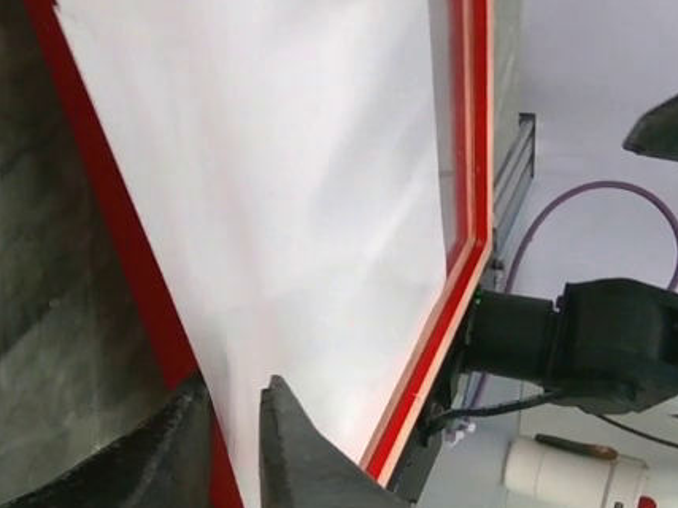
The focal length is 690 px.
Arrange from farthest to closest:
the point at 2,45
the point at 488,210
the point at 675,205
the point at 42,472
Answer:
the point at 675,205, the point at 488,210, the point at 42,472, the point at 2,45

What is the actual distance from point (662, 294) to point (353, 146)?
27.3cm

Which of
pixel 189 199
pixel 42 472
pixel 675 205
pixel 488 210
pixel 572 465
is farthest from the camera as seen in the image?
pixel 572 465

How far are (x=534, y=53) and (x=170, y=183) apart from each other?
0.58m

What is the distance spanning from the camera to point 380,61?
0.33m

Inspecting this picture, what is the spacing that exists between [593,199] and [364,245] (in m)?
0.49

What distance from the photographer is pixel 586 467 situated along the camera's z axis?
33.86 inches

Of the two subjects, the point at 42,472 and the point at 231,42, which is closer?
the point at 42,472

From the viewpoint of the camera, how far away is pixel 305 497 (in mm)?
79

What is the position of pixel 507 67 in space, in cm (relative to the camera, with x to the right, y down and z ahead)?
(13.7, -15.3, 59.7)

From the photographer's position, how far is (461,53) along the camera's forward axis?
43.5cm

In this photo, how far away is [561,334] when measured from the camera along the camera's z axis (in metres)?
0.48

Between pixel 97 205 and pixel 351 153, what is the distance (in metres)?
0.15

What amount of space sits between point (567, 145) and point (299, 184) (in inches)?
21.01

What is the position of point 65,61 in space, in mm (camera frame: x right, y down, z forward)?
(-62, -44, 152)

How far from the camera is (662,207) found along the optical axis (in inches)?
28.55

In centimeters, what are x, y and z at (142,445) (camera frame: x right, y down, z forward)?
(-2.8, 2.8, 9.5)

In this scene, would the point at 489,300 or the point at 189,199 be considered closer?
the point at 189,199

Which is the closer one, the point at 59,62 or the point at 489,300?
the point at 59,62

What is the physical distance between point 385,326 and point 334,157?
0.367 feet

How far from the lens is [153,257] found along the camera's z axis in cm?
18.2

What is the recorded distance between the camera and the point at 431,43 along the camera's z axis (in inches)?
15.17

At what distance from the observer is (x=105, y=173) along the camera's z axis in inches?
6.55
